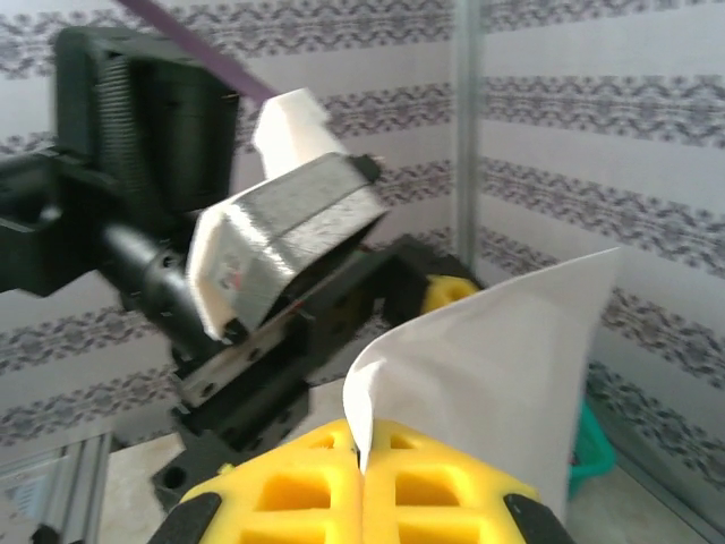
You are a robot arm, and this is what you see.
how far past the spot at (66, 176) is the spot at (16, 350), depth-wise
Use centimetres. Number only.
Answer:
48.5
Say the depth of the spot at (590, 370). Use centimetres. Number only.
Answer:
69.9
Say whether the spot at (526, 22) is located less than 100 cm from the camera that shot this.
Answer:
yes
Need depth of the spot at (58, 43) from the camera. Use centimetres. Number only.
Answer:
17.0
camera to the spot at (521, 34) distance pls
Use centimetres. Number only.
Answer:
66.9
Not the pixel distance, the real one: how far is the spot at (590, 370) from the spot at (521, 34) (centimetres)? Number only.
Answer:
52.8
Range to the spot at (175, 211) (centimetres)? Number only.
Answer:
18.4
